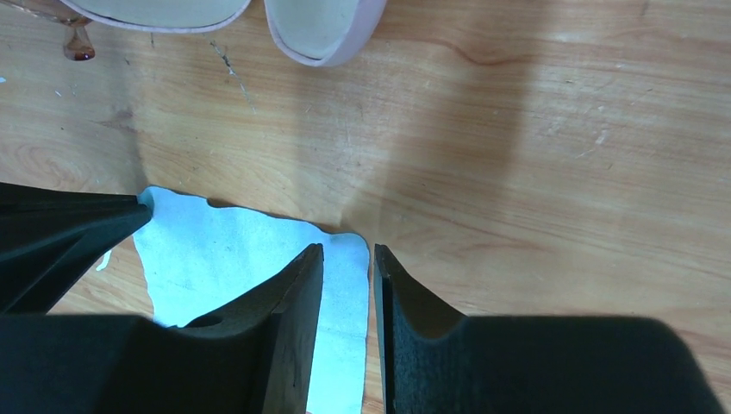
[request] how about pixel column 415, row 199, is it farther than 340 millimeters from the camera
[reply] nope
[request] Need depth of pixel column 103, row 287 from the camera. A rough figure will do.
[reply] 242 millimeters
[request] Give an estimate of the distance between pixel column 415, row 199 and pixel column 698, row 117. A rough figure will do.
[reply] 87 millimeters
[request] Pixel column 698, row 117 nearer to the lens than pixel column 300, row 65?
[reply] yep
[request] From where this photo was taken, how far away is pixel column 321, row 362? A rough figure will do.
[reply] 203 millimeters
